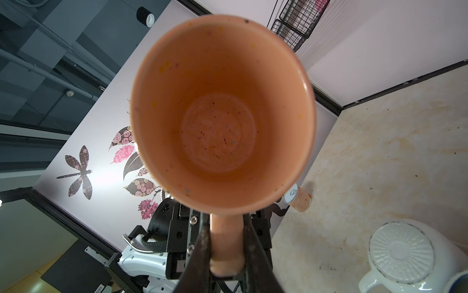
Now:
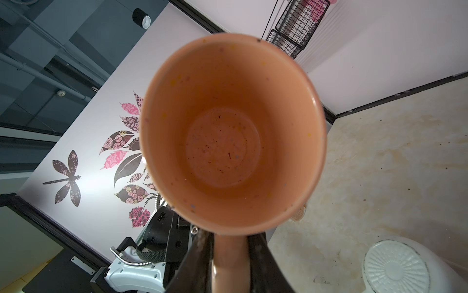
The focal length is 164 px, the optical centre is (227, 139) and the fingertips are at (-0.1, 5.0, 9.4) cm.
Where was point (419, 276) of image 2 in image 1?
[424, 254]
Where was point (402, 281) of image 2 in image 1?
[407, 260]
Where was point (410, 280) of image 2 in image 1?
[415, 258]
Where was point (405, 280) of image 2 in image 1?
[410, 259]
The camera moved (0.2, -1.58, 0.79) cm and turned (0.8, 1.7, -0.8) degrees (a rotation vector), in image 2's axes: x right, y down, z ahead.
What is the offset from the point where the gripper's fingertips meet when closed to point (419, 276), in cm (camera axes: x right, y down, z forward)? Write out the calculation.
In image 1: (424, 254)
Lens distortion: small, but non-square pixels can throw off triangulation
Depth ≈ 19.3 cm
Right of the camera ≈ 22.6 cm
Down from the camera ≈ 15.1 cm
From the fingertips = (right, down, depth) - fingertips = (22.6, 15.1, 19.3) - (-0.1, 5.0, 9.4) = (22.7, 10.1, 9.9) cm
Would the fingertips close on that exact spot? no
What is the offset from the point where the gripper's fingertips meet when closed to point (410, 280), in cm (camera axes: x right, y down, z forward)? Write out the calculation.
In image 1: (415, 258)
Lens distortion: small, but non-square pixels can throw off triangulation
Depth ≈ 19.7 cm
Right of the camera ≈ 22.1 cm
Down from the camera ≈ 15.9 cm
From the fingertips = (right, down, depth) - fingertips = (22.1, 15.9, 19.7) - (-0.1, 5.0, 9.4) = (22.2, 10.9, 10.3) cm
Would the fingertips close on that exact spot? no
